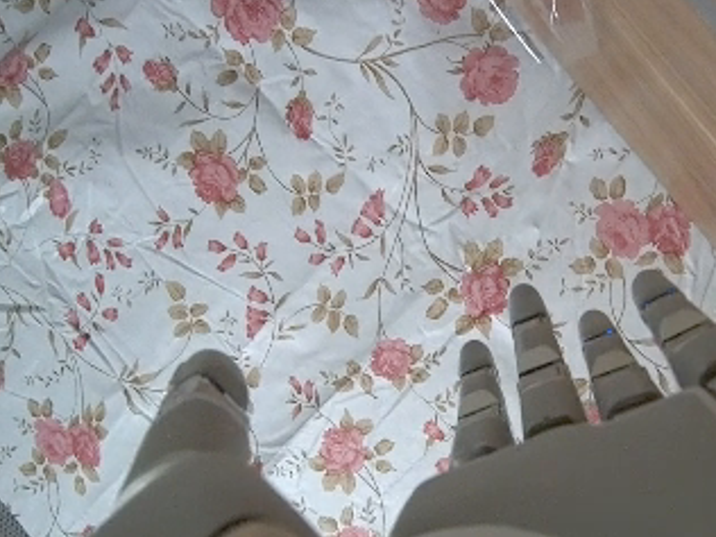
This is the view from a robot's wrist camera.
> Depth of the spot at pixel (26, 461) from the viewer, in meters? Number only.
0.759
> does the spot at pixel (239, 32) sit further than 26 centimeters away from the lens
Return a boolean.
True
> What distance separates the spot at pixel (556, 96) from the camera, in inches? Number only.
20.2
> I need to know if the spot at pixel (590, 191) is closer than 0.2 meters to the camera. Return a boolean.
False
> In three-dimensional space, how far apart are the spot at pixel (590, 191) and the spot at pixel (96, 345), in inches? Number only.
24.4
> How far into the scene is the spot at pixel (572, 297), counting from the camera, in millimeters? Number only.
507
